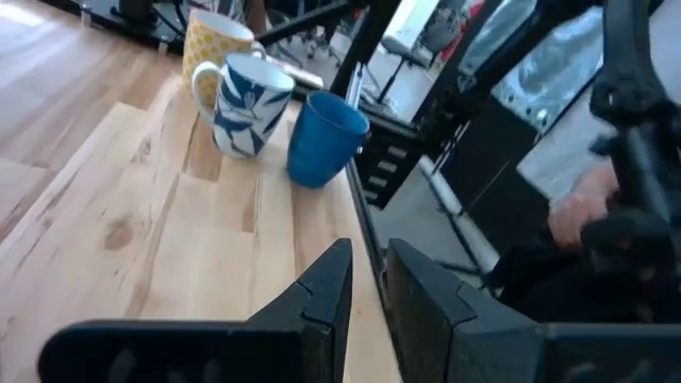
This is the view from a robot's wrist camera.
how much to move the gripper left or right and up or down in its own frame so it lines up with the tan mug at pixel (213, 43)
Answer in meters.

0.181 m left; 0.089 m up.

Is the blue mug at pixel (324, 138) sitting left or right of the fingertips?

Left.

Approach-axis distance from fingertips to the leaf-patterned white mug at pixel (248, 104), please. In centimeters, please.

30.2 cm.

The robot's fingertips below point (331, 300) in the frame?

No.

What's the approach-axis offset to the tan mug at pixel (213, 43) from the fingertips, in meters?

0.390 m.

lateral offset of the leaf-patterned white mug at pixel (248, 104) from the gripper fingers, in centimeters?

11.8 cm left.

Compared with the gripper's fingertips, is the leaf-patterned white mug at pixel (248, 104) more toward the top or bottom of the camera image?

Top.

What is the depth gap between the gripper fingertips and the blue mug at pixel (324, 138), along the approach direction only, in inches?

12.2 in.

